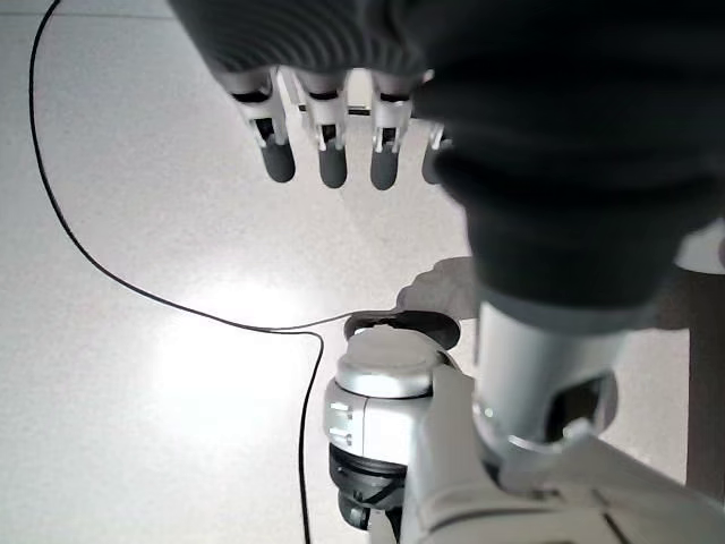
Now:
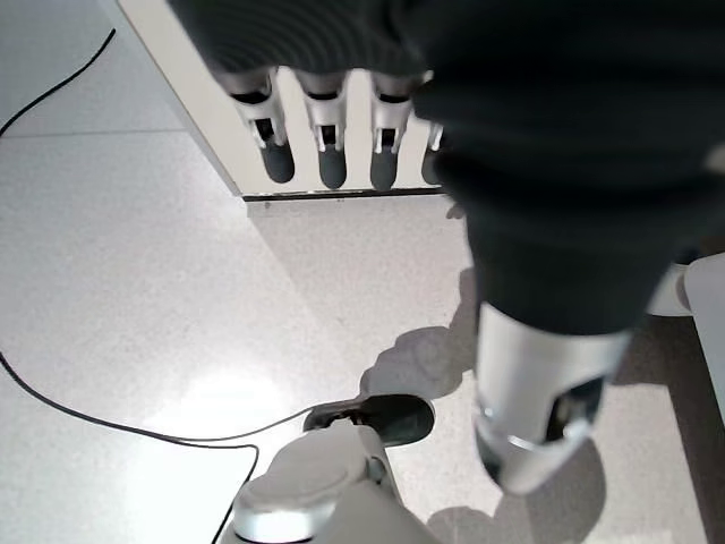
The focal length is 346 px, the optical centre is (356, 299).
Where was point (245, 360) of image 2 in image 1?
[295, 267]
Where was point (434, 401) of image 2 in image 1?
[461, 322]
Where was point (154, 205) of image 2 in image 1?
[212, 103]
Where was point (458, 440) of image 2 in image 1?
[476, 356]
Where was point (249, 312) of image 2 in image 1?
[300, 222]
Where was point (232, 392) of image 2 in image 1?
[283, 293]
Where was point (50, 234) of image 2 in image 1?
[111, 121]
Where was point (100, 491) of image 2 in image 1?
[169, 360]
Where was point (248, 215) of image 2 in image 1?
[304, 124]
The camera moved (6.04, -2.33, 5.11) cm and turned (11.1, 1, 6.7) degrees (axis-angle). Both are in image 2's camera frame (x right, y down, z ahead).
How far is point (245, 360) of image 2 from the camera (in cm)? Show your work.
In image 1: (295, 267)
Lens distortion: small
Corrected for the turn = (295, 267) rotated by (-11.1, -1, -6.7) degrees = (289, 342)
Parallax in x = 289 − 245 = 44 px
Pixels from centre = 289 − 356 = -67 px
Depth = (focal length × move right − pixels from centre × move ahead) ÷ parallax = (346 × 6.04 − (-67) × 5.11) ÷ 44 = (2089.84 − (-342.37)) ÷ 44 = 2432.21 ÷ 44 = 55.3 cm
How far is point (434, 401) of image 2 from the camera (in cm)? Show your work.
In image 1: (461, 322)
Lens distortion: small
Corrected for the turn = (461, 322) rotated by (-11.1, -1, -6.7) degrees = (463, 378)
Parallax in x = 463 − 434 = 29 px
Pixels from centre = 463 − 356 = 107 px
Depth = (focal length × move right − pixels from centre × move ahead) ÷ parallax = (346 × 6.04 − 107 × 5.11) ÷ 29 = (2089.84 − 546.77) ÷ 29 = 1543.07 ÷ 29 = 53.2 cm
